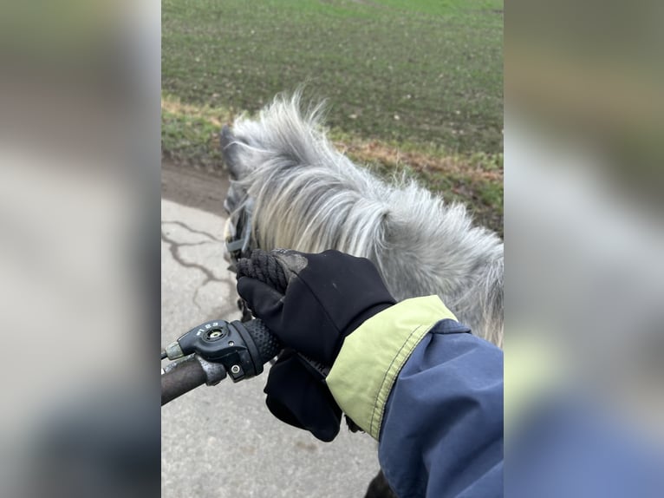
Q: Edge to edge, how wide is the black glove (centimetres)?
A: Roughly 13.0 centimetres.
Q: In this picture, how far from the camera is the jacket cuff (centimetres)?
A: Roughly 82.2 centimetres.
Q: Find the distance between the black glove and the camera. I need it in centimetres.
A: Roughly 86.2 centimetres.
